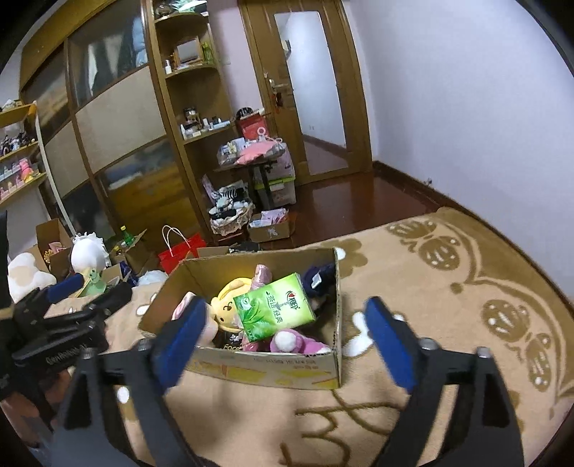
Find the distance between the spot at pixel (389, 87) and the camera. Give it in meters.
Approximately 1.315 m.
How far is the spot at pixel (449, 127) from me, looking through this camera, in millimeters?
The spot at pixel (449, 127) sits about 935 mm away.
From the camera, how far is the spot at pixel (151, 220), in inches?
53.2 in, roughly.
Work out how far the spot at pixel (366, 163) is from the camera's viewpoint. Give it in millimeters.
It's about 2002 mm away.
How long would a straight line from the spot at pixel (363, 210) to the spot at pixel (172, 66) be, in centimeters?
It comes to 157.9 cm.
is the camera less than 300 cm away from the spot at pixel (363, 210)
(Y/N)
Y
